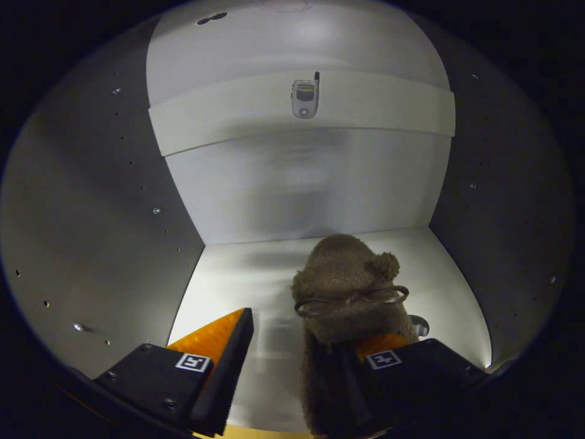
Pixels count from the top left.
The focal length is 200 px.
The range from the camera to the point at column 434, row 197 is 21.8 cm.
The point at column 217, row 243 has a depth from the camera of 26.8 cm.
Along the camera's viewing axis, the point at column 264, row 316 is 16.8 cm out.
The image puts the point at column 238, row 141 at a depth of 17.9 cm.
